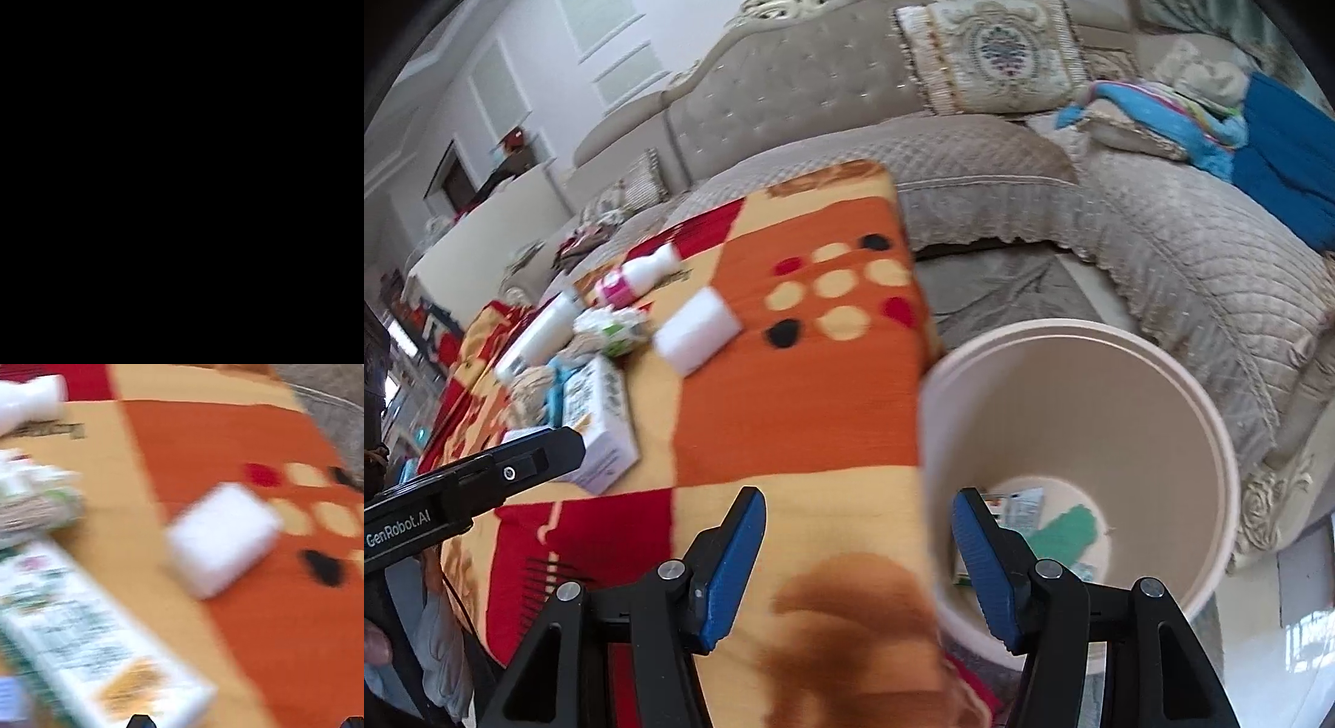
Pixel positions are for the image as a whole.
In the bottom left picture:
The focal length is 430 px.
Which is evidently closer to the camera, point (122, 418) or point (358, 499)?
point (358, 499)

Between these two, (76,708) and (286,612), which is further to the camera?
(286,612)

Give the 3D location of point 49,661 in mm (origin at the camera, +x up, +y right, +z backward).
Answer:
(-41, -51, -152)

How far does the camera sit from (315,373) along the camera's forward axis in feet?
3.357

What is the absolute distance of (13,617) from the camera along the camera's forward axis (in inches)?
6.45

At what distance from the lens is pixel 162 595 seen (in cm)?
22.8

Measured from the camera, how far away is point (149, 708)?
0.472 feet

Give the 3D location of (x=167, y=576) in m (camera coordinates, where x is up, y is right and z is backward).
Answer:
(-0.017, -0.008, -0.238)

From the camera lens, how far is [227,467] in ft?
1.052

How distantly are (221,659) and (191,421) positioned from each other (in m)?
0.230

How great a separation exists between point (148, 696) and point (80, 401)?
1.003ft

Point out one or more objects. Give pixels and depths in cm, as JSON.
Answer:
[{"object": "patterned blanket", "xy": [267, 644], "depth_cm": 21.3}, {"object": "white block", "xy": [222, 537], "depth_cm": 22.1}]

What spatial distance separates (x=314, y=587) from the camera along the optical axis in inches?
9.64

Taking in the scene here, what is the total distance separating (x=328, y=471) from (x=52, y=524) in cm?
23.7

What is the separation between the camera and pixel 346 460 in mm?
1180

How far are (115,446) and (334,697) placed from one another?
23.7cm

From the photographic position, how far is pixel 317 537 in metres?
0.278
